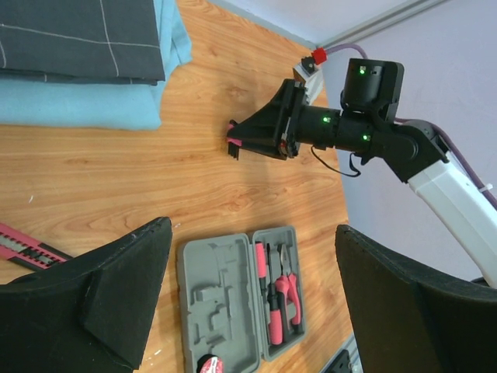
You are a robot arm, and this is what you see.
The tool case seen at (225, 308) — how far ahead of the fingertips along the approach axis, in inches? 2.4 in
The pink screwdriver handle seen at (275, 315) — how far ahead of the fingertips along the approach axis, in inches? 3.1 in
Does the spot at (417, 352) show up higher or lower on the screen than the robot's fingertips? Lower
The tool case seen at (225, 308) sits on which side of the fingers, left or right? Left
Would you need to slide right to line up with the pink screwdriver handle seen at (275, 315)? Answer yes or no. Yes
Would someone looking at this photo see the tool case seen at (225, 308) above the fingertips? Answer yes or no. No
